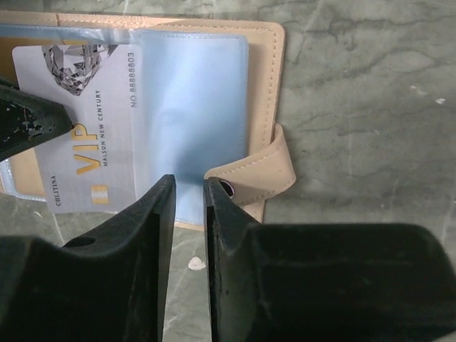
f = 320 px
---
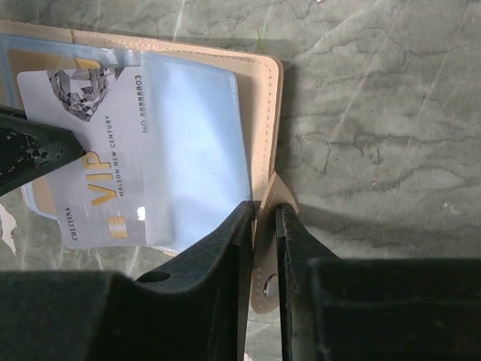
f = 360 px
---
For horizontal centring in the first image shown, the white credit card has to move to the right.
